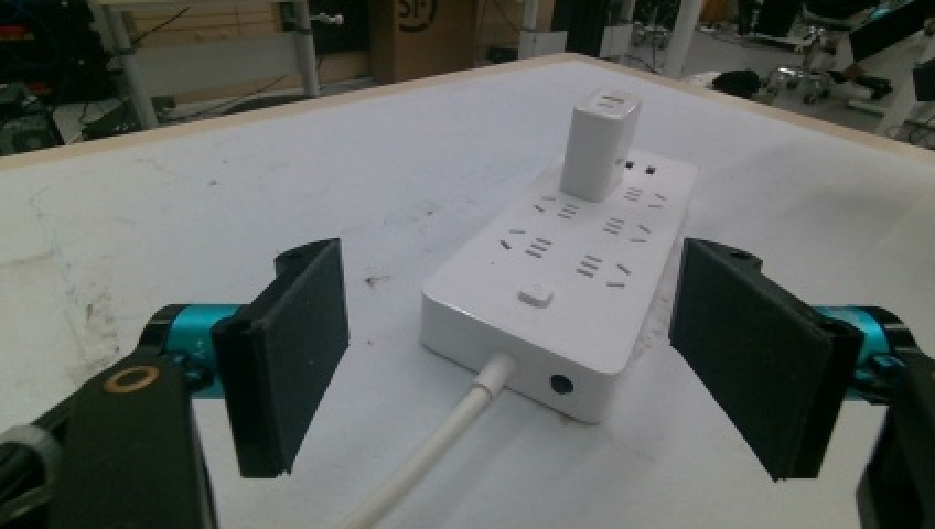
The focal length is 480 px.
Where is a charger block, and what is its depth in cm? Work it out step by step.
Position in the image: (598, 142)
Endpoints: (582, 199), (612, 91)
Apparent span = √((612 - 582)² + (199 - 91)²) = 112 px
Real span ≈ 6.2 cm
Distance from the camera = focal length · real span / apparent span = 480 · 6.2 / 112 = 26.6 cm
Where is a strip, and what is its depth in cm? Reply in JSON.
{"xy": [574, 265], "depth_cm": 21.9}
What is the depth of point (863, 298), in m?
0.262
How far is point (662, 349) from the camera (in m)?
0.221
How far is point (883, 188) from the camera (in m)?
0.381
